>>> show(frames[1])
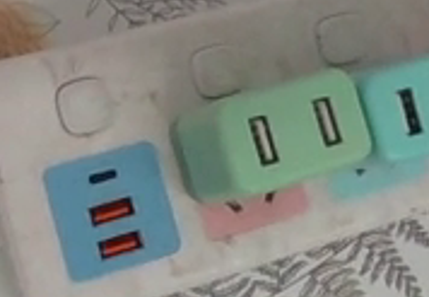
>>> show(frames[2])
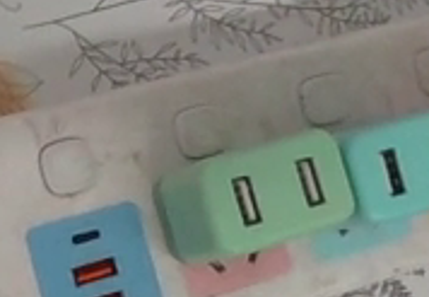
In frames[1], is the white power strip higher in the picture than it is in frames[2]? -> Yes.
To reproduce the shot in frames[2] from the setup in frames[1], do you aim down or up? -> Up.
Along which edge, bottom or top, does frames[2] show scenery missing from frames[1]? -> Top.
